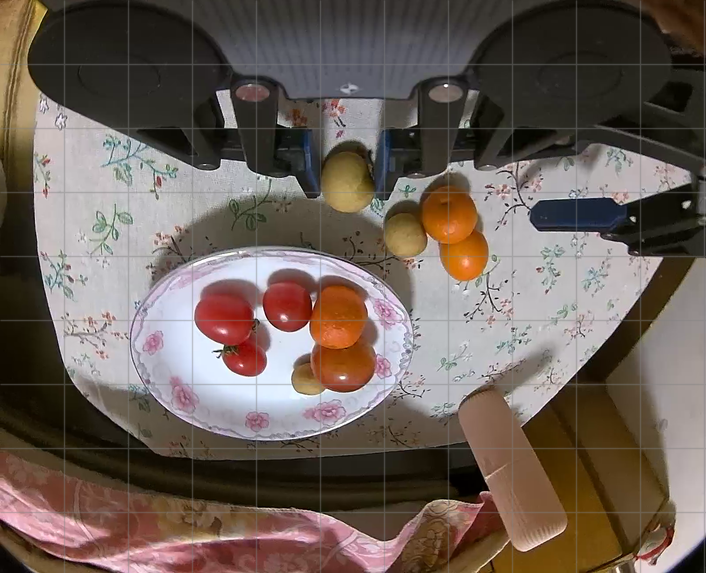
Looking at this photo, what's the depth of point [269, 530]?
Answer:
Roughly 189 millimeters from the viewpoint.
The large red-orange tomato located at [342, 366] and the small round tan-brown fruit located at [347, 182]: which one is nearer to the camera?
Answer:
It's the small round tan-brown fruit.
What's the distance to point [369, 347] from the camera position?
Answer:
That's 203 millimeters.
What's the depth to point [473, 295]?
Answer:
Around 235 millimeters.
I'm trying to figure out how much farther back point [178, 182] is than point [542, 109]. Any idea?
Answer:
I'd say 95 millimeters.
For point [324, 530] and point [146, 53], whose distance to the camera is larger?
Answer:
Point [324, 530] is deeper.
